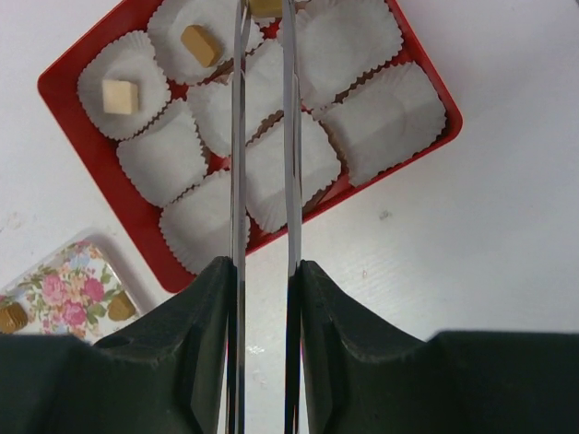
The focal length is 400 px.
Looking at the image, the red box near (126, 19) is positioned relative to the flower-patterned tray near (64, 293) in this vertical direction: up.
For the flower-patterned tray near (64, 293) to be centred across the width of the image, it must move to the right.
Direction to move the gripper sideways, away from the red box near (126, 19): right.
